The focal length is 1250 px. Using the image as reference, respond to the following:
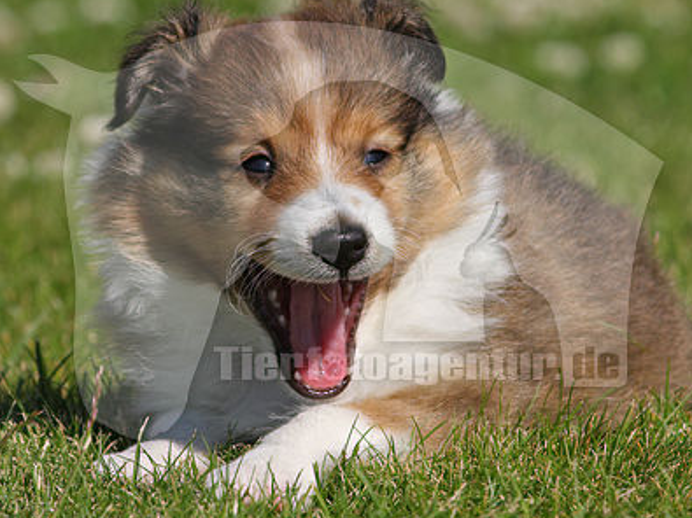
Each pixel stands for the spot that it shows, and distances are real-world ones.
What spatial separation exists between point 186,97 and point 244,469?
87 cm

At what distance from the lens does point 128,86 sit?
2.92 m

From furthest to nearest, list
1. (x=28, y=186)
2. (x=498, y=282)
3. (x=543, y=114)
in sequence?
(x=28, y=186)
(x=543, y=114)
(x=498, y=282)

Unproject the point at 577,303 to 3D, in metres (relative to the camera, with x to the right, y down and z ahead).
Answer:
(0.58, 0.11, 3.12)

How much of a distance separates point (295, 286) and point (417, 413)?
41 centimetres

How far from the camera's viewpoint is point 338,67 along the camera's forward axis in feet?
9.16

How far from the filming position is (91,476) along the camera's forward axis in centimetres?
274

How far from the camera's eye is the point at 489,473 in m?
2.69

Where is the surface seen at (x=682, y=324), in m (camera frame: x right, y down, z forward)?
(0.94, 0.18, 3.48)

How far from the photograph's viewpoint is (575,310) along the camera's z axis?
3.11 metres

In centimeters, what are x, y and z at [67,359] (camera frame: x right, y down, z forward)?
(-78, 28, 350)

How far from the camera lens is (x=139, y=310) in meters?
3.04

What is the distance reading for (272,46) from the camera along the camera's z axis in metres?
2.84

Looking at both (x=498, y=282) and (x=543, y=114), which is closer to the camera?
(x=498, y=282)

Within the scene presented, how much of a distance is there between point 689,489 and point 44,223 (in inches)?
126

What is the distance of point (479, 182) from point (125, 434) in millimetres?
1073

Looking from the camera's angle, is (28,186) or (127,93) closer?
(127,93)

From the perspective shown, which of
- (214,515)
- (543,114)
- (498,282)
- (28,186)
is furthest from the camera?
(28,186)

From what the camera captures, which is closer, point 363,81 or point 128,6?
point 363,81

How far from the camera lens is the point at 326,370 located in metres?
2.86

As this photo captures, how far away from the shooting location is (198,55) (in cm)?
295

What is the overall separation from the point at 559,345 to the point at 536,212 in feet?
1.16

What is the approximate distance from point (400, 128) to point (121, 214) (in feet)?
2.32
